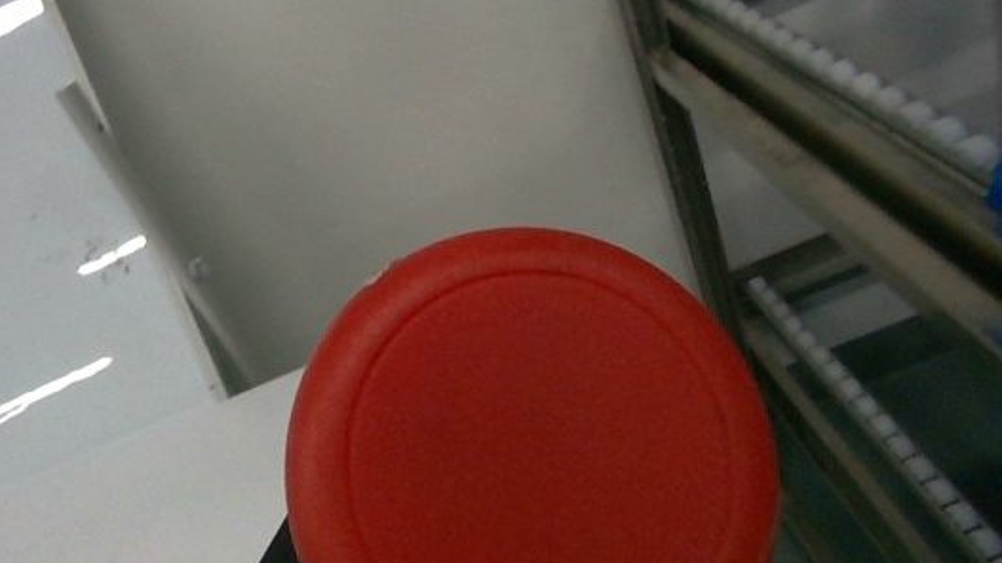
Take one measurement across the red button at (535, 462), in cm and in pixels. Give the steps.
Actual size ~ 4.1 cm
Opposite edges: (286, 462), (776, 462)
Size in the image = 776 - 286 = 490 px
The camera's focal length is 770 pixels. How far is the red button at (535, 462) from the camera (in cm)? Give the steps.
Depth = focal length * actual size / size in the image = 770 * 4.1 / 490 = 6.4 cm
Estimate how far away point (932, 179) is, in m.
0.583
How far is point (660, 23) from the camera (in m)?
0.916
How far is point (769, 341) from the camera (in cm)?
122.3
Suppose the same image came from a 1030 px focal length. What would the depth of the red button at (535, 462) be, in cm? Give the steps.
Depth = focal length * actual size / size in the image = 1030 * 4.1 / 490 = 8.6 cm
